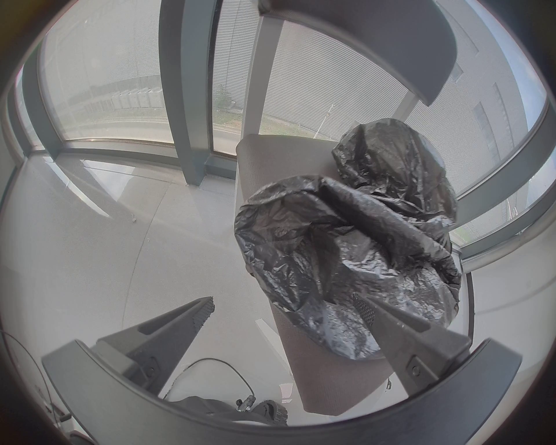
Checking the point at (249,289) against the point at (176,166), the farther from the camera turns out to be the point at (176,166).
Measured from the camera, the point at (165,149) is 56.9 cm away.
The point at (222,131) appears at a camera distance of 53.1 cm.
